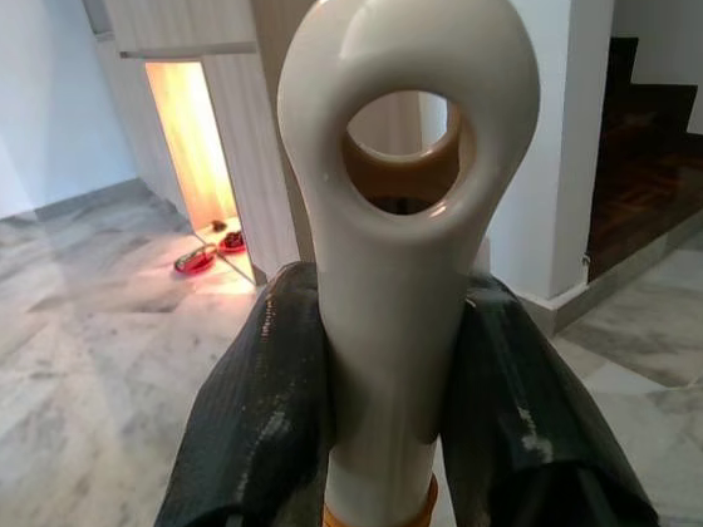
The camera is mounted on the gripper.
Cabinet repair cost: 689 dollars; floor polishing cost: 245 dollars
**camera to the spot at pixel (665, 461) distance pls
Reply in plain English.**
Along the camera's viewing axis, the spot at pixel (665, 461) is 38 inches out.

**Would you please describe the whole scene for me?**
This is an indoor space with a pale marble-patterned floor, white walls and a light wood-look cabinet with a brightly lit opening. In the foreground, dark gripper fingers hold a glossy cream-coloured object with a round hole near its top. Some red items lie on the floor by the cabinet, and dark steps can be seen on the right.

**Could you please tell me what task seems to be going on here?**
A gripper is holding a long, glossy object by its upper end, apparently to use or move it.

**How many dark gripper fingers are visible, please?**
Two fingers

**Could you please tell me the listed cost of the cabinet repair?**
The cabinet repair is listed at 689 dollars.

